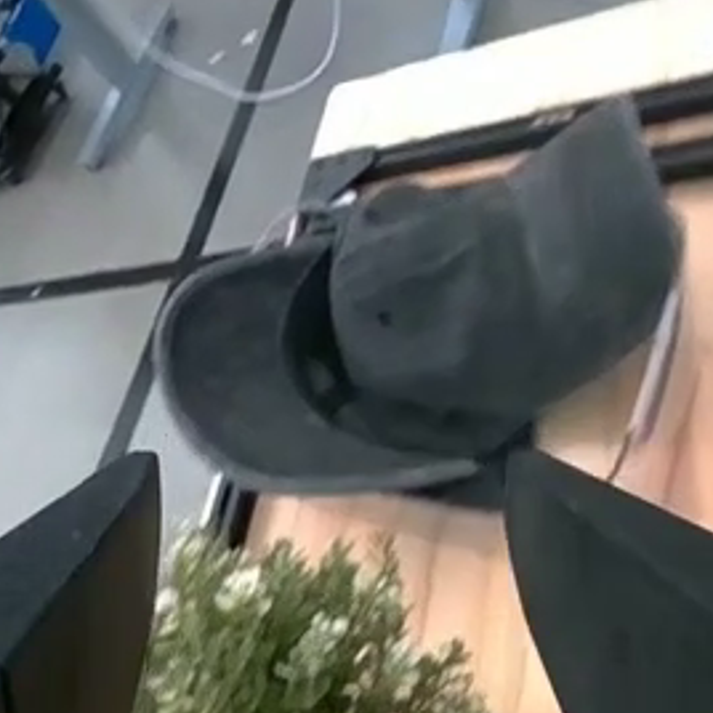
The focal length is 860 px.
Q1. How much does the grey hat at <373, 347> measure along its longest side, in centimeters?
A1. 26.4 cm.

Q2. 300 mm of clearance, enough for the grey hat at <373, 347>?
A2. yes

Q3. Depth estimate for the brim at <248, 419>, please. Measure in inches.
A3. Close to 18.5 in.

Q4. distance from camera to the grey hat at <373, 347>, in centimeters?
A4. I'd say 48.8 cm.

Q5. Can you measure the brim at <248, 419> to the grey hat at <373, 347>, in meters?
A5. Around 0.083 m.

